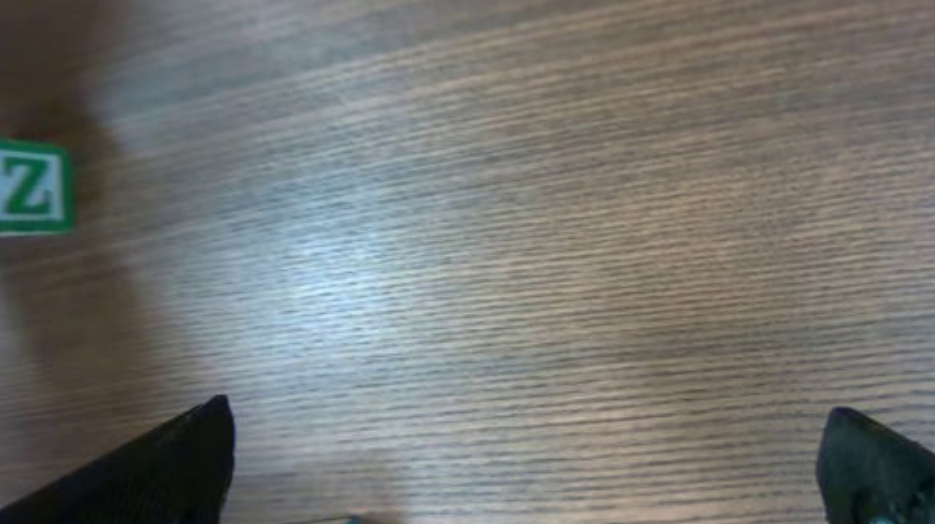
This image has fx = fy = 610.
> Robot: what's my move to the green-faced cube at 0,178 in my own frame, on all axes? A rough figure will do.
left: 16 centimetres, up: 0 centimetres and forward: 10 centimetres
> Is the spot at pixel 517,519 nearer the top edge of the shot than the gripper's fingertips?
no
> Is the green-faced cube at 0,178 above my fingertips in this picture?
yes
